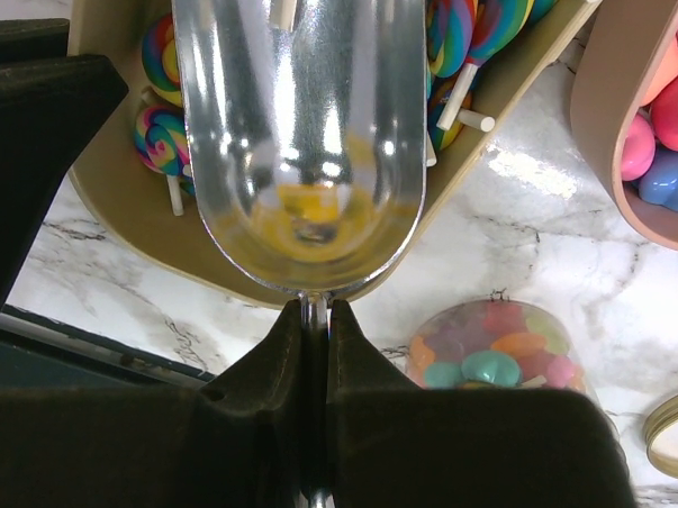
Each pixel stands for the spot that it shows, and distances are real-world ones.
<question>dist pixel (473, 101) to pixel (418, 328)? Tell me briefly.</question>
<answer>Straight line: 0.125 m.</answer>
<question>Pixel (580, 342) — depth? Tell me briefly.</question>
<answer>I'd estimate 0.210 m.</answer>
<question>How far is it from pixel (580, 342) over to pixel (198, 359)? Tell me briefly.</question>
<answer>Close to 0.198 m.</answer>
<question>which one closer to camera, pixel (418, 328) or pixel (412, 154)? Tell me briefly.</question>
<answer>Pixel (412, 154) is in front.</answer>
